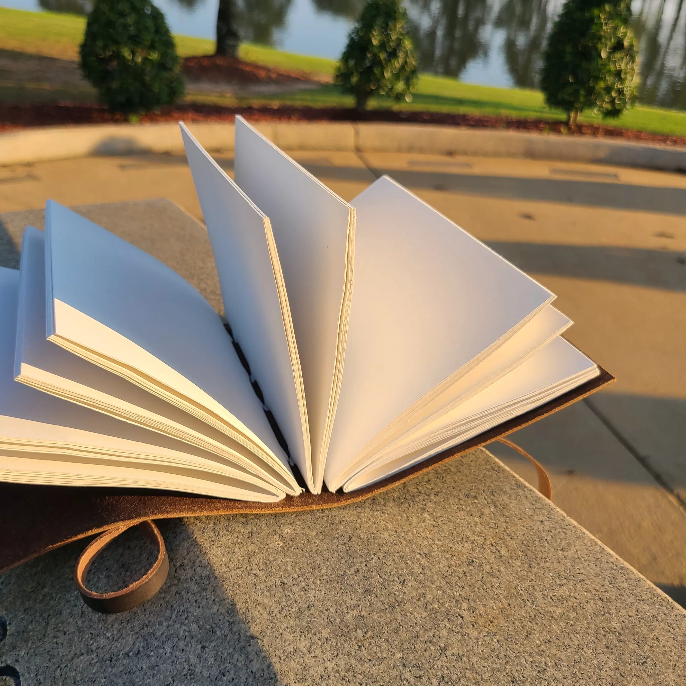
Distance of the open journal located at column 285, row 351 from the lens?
0.320 m
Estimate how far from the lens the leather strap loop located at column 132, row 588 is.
0.320 m
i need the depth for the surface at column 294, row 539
0.347 m
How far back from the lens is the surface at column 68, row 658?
0.318 m
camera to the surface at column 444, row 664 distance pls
0.312 m
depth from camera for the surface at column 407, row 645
0.317 m
